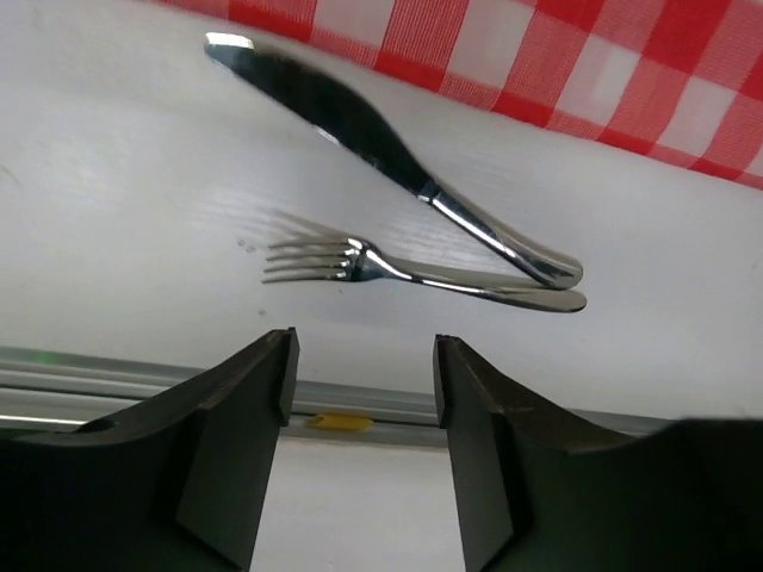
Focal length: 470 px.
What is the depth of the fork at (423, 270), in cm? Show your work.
Physical size ≈ 15.1 cm
Edge pixels: (268, 255), (536, 282)
Apparent size = √((536 - 268)² + (282 - 255)²) = 269 px
Depth = focal length · physical size / apparent size = 470 · 15.1 / 269 = 26.4 cm
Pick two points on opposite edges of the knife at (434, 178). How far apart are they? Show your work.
Physical size ≈ 22.1 cm
Edge pixels: (221, 33), (581, 278)
Apparent size = √((581 - 221)² + (278 - 33)²) = 435 px
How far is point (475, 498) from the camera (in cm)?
9.6
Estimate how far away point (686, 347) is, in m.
0.33
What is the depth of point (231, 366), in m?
0.11
